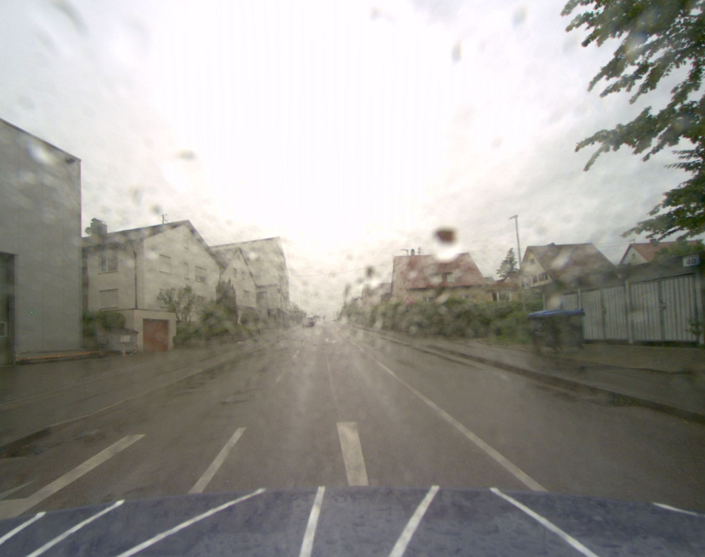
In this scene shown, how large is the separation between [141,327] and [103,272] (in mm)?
8399

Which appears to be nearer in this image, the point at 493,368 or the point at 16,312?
the point at 493,368

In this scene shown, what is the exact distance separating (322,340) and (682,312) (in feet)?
56.1

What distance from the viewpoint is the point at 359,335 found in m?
27.6

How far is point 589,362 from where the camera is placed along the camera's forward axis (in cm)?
951

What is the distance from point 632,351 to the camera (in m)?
10.2

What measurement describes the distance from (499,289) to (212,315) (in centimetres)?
3605

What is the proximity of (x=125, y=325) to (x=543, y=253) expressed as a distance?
51.0 metres

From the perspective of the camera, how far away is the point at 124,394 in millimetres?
7490

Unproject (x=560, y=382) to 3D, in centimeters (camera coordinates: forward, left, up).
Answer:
(736, -436, -225)

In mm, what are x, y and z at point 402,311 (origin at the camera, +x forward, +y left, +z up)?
(25699, -3617, -2602)

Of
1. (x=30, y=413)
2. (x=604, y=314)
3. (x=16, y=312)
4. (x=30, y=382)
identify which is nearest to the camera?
(x=30, y=413)

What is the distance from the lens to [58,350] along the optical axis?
49.7ft

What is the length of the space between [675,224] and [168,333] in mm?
24525

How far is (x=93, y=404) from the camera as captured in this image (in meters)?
6.39

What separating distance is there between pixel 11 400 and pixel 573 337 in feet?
47.4

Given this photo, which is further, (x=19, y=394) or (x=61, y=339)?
(x=61, y=339)

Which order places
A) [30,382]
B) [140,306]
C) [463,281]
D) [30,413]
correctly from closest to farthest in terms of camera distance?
[30,413] < [30,382] < [140,306] < [463,281]

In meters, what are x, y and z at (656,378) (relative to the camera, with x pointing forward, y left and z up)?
(7.23, -6.10, -2.08)

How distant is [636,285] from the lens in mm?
10338

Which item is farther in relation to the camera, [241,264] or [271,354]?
[241,264]

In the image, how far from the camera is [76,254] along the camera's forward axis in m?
16.9

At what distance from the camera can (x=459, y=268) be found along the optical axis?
47086 mm
